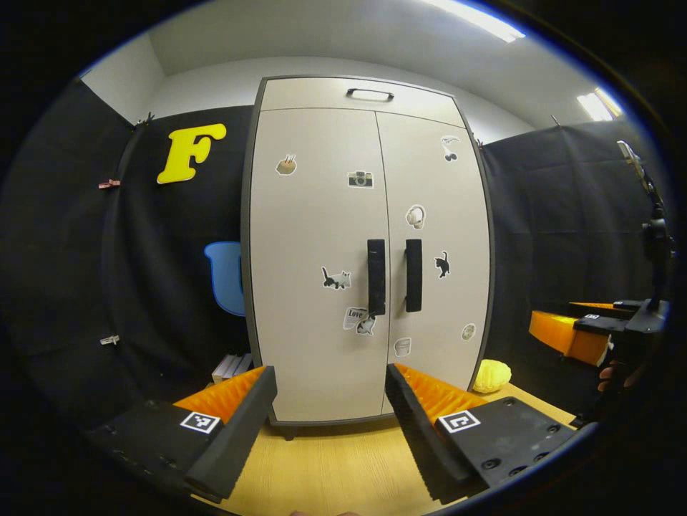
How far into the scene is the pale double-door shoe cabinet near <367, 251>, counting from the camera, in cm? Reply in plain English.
The camera is 38.6 cm from the pale double-door shoe cabinet near <367, 251>.

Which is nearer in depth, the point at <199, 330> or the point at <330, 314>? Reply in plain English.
the point at <330, 314>

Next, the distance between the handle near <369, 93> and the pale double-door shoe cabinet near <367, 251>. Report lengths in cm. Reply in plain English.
About 44.6 cm.

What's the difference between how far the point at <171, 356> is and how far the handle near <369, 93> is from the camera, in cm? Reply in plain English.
Around 26.0 cm deeper.

